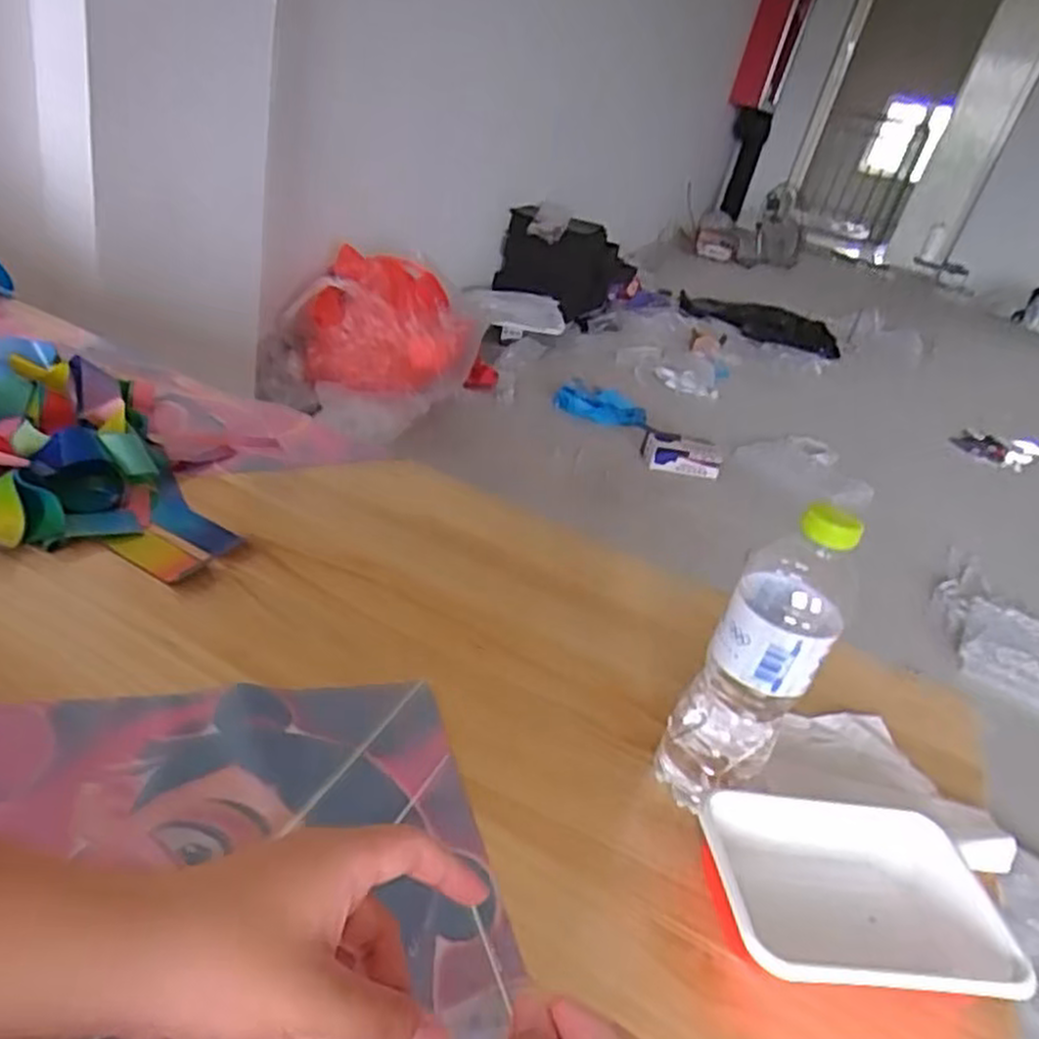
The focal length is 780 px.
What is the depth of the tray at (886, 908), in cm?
44.5
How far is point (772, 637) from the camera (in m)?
0.450
